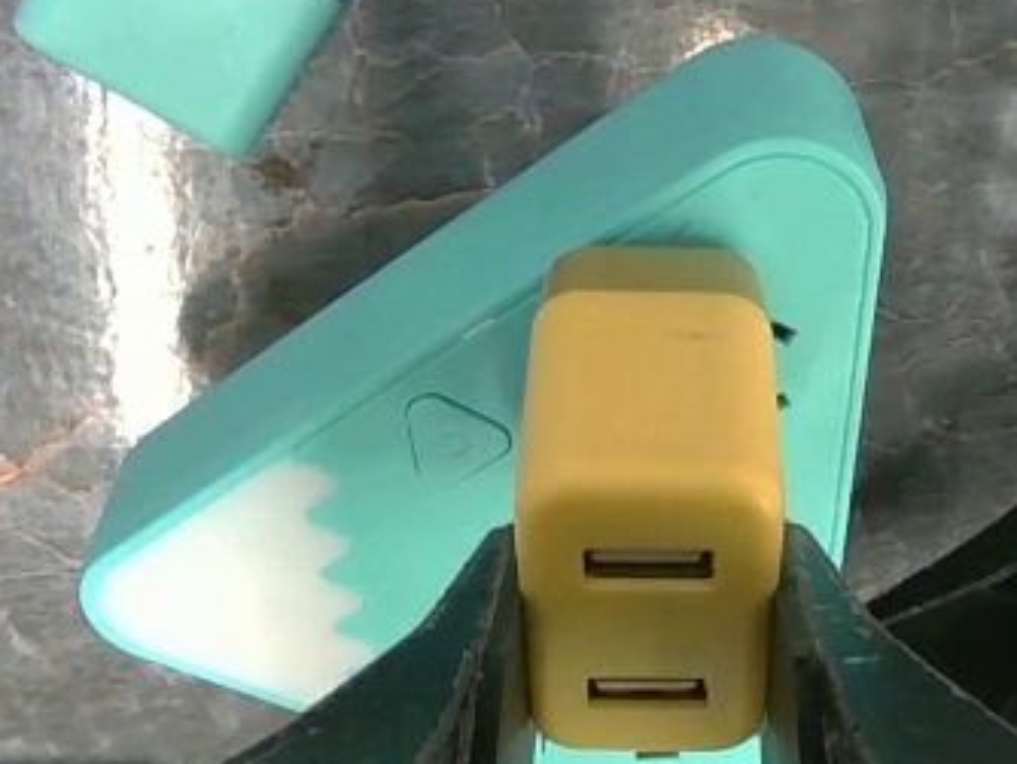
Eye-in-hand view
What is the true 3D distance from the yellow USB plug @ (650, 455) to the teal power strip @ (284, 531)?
Close to 7.4 centimeters.
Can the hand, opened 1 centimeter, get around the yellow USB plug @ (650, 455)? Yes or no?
No
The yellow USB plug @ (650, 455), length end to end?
5.6 centimeters end to end.
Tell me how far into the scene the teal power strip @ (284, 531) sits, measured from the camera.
Roughly 16.9 centimeters.
